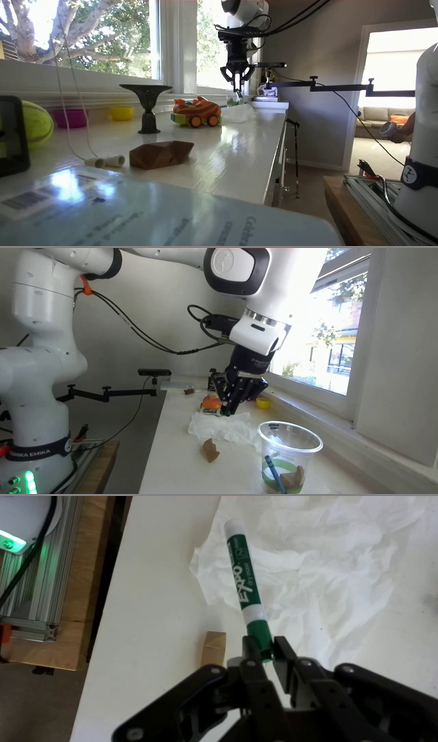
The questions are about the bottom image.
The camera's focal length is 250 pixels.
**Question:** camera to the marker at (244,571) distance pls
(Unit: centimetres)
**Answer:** 19.2 cm

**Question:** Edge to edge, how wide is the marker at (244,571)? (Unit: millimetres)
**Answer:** 16 mm

